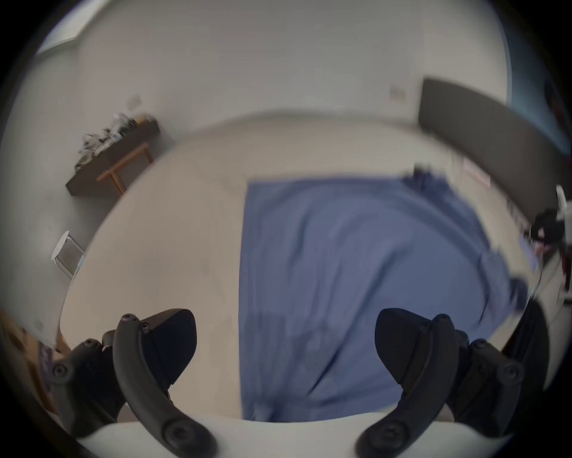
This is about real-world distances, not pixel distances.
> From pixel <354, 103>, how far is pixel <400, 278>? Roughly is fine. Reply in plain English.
It's about 1.35 meters.
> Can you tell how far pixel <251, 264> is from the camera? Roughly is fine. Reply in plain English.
I'd estimate 0.28 meters.
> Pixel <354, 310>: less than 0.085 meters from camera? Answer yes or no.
no
